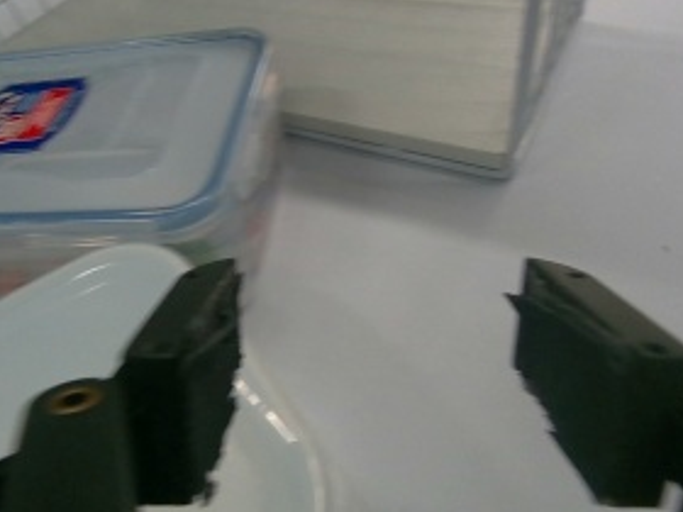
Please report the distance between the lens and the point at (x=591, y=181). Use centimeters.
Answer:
~25.0cm
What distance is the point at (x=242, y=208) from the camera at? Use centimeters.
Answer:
~19.7cm
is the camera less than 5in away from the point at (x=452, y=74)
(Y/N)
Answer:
N
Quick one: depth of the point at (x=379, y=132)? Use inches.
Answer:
~10.7in
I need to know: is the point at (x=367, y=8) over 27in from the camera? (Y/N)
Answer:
N
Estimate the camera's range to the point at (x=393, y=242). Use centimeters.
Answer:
~24.3cm
